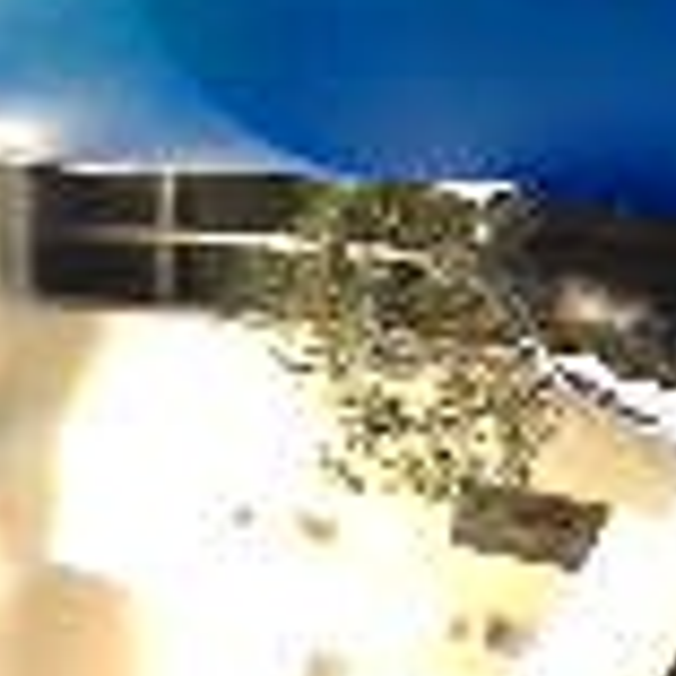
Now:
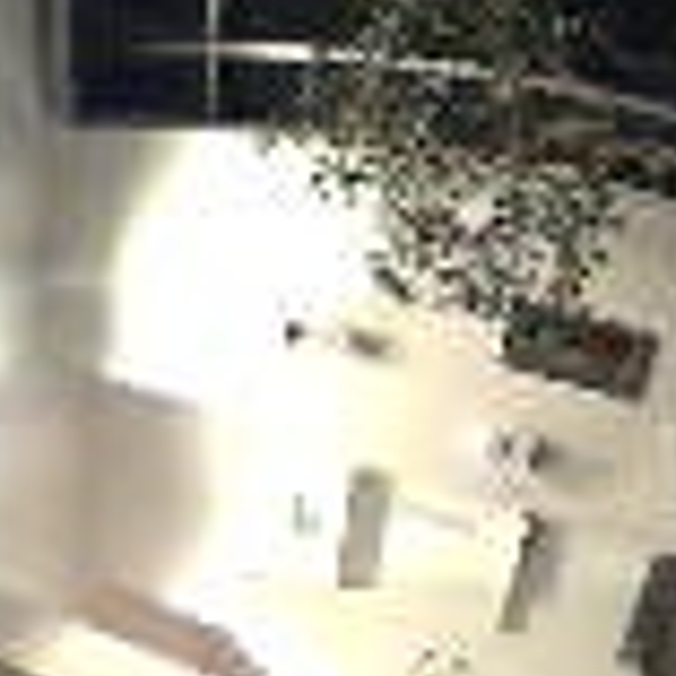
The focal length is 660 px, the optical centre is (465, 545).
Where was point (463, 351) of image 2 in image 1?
[413, 533]
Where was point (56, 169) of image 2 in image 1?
[11, 347]
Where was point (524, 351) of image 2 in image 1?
[474, 531]
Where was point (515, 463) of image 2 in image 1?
[471, 644]
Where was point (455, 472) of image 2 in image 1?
[411, 656]
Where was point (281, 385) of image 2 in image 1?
[230, 569]
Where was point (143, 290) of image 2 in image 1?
[91, 470]
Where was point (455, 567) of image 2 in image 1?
out of view
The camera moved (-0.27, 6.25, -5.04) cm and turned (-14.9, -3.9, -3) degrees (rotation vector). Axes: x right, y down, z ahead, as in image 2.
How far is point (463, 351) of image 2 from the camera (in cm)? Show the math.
Same point in image 1: (413, 533)
Lens distortion: small
With the camera's turn undone = (413, 533) rotated by (14.9, 3.9, 3) degrees = (462, 355)
Parallax in y = 355 - 351 = 4 px, too small to triangulate
Estimated depth ≈ 332.4 cm
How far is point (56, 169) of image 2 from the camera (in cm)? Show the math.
Same point in image 1: (11, 347)
Lens distortion: too large to triangulate
Estimated depth ≈ 325.9 cm
